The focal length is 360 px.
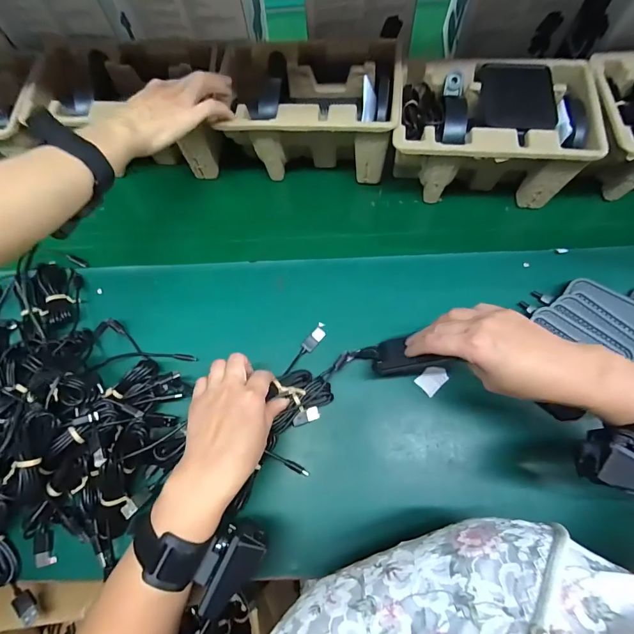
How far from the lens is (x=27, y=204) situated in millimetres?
263

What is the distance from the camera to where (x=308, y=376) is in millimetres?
394

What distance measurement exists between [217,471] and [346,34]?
0.576m

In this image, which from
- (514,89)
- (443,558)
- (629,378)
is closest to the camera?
(443,558)

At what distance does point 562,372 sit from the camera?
26.4 cm

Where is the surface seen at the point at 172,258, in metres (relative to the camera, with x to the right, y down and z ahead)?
(-0.248, -0.101, 0.618)

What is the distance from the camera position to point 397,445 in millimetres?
388

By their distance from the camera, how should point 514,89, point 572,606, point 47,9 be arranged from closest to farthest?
point 572,606
point 514,89
point 47,9

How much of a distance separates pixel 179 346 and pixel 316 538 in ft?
0.892

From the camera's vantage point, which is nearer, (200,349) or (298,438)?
(298,438)

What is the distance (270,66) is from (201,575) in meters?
0.554

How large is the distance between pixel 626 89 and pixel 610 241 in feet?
0.763

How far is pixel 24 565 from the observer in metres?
0.361

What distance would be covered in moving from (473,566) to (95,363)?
16.87 inches

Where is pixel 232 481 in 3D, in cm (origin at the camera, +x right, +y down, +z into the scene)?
(-6.7, 13.0, 28.4)

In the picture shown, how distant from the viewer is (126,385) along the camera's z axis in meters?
0.399

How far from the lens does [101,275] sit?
0.468 m

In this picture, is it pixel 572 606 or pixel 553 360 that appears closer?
pixel 572 606

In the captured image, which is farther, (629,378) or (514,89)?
(514,89)

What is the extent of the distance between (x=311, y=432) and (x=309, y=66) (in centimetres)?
44.6

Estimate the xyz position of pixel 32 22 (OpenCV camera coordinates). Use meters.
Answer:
(-0.371, -0.386, 0.470)

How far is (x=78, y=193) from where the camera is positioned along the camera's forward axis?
0.301m

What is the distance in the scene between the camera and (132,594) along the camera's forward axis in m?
0.266
